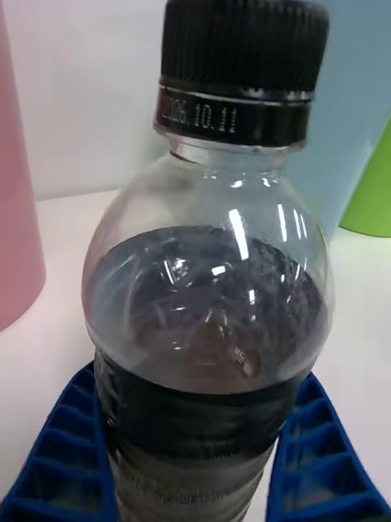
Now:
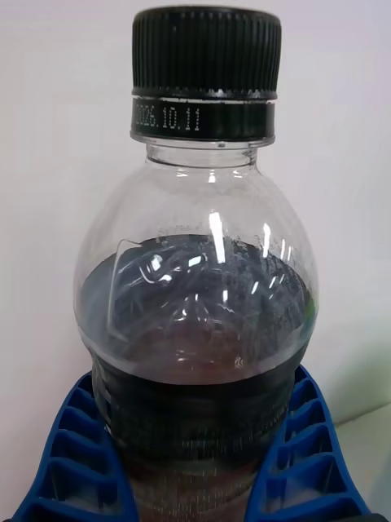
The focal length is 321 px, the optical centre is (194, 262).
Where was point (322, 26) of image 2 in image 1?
out of view
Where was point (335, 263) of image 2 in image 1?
out of view
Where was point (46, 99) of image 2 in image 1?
out of view
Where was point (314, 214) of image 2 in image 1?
out of view
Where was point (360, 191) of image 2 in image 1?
out of view
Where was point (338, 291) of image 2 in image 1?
out of view
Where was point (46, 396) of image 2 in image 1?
out of view
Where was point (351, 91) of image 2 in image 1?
out of view
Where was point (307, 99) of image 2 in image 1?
out of view
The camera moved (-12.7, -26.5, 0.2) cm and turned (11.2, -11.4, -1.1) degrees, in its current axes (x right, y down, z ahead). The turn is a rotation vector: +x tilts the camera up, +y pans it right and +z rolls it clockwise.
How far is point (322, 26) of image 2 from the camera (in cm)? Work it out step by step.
In image 1: out of view, so can't triangulate
Depth by eye: about 20.2 cm
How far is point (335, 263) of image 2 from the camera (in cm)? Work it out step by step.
In image 1: out of view, so can't triangulate
Depth by eye: about 30.3 cm
